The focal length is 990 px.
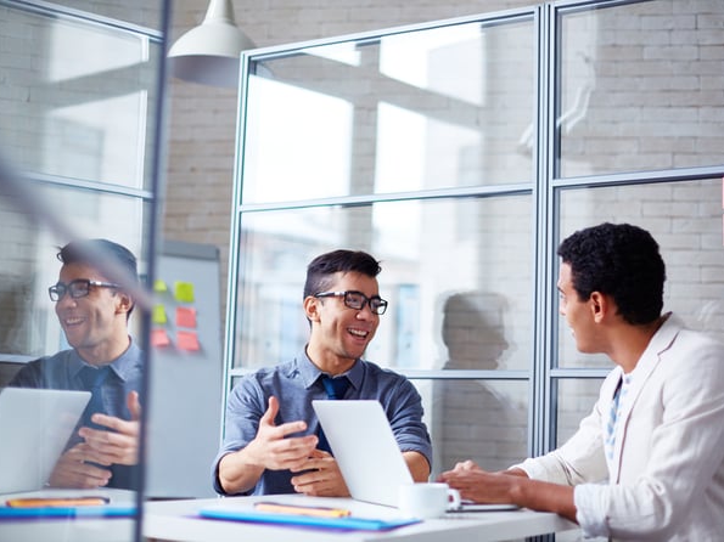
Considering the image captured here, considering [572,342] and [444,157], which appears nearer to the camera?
[572,342]

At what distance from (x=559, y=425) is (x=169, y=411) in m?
2.31

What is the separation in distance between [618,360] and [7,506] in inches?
59.6

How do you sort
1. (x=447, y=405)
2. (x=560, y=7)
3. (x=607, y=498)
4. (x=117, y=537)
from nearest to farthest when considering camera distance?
(x=117, y=537) → (x=607, y=498) → (x=560, y=7) → (x=447, y=405)

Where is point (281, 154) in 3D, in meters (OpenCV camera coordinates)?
(-0.29, -0.43, 3.63)

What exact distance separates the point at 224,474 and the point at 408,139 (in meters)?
2.89

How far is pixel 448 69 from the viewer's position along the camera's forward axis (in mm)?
4919

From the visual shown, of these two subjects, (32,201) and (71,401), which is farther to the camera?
(71,401)

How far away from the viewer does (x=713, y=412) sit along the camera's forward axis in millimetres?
1857

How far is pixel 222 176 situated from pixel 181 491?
1.82 meters

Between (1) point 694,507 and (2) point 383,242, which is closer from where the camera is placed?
(1) point 694,507

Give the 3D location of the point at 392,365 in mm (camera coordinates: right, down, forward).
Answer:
(148, 458, 4803)

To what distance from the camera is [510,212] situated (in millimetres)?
4828

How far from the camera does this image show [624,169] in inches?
176

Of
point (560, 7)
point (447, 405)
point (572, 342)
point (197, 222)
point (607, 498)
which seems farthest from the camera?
point (197, 222)

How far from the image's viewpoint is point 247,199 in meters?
3.55

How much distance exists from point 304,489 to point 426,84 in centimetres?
305

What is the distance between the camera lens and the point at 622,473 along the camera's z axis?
2.00 meters

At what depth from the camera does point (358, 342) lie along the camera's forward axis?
8.42ft

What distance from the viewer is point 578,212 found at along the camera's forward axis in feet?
14.2

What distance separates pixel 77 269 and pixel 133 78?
0.20 metres

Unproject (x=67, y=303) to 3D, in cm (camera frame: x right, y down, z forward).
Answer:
(-29, 3, 97)

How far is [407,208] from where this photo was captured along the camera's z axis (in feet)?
16.4
